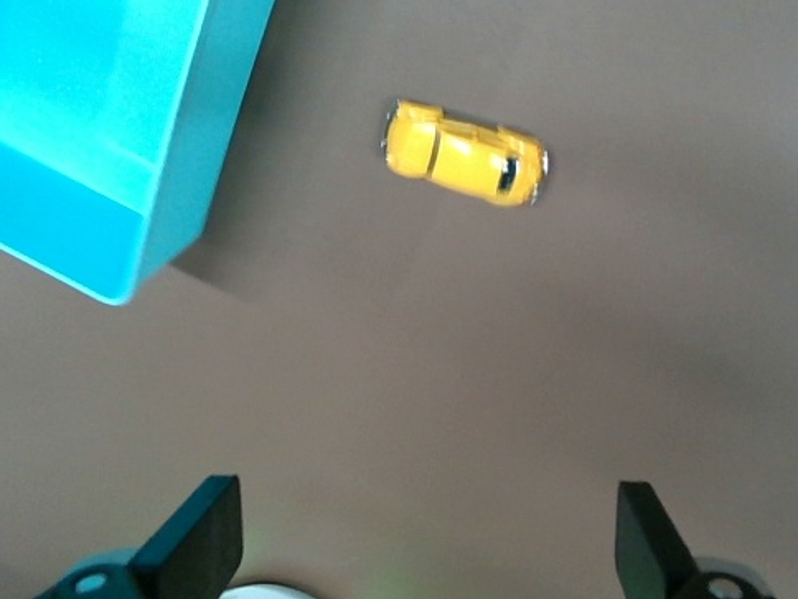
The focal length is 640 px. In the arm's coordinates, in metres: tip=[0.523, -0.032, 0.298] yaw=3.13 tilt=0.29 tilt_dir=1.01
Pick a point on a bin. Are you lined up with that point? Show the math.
Bin: at (183, 183)
Going straight down, the gripper lands at: (520, 219)
Gap right in the image ≈ -0.215 m
Gap up in the image ≈ 0.036 m
Image right, in the arm's axes = (cos(yaw), sin(yaw)) = (cos(3.13), sin(3.13)) = (-1.000, 0.012)
Image up, in the arm's axes = (-sin(yaw), cos(yaw)) = (-0.012, -1.000)
Move = gap right * image right + gap up * image up = -0.215 * (-1.000, 0.012) + 0.036 * (-0.012, -1.000) = (0.215, -0.039) m
New position = tip + move = (0.523, -0.032) + (0.215, -0.039) = (0.738, -0.071) m
Length of the move = sqrt(0.215^2 + (-0.039)^2) = 0.219 m
Lined up (within 0.02 m)? 0.219 >= 0.02, so no
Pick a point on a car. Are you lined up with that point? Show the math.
Car: at (467, 155)
Going straight down, the gripper lands at: (520, 219)
Gap right in the image ≈ -0.031 m
Gap up in the image ≈ 0.051 m
Image right, in the arm's axes = (cos(yaw), sin(yaw)) = (cos(3.13), sin(3.13)) = (-1.000, 0.012)
Image up, in the arm's axes = (-sin(yaw), cos(yaw)) = (-0.012, -1.000)
Move = gap right * image right + gap up * image up = -0.031 * (-1.000, 0.012) + 0.051 * (-0.012, -1.000) = (0.030, -0.051) m
New position = tip + move = (0.523, -0.032) + (0.030, -0.051) = (0.553, -0.083) m
Length of the move = sqrt(0.030^2 + (-0.051)^2) = 0.059 m
Lined up (within 0.02 m)? 0.059 >= 0.02, so no
